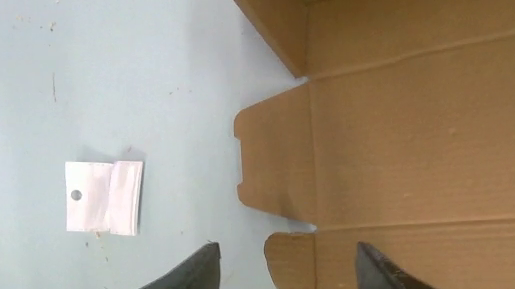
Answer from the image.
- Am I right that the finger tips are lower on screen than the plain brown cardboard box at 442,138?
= yes
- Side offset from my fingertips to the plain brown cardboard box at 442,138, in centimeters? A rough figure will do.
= 8 to the right
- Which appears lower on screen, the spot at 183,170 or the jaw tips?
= the jaw tips
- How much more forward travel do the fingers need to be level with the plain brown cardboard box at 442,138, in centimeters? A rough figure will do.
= 6
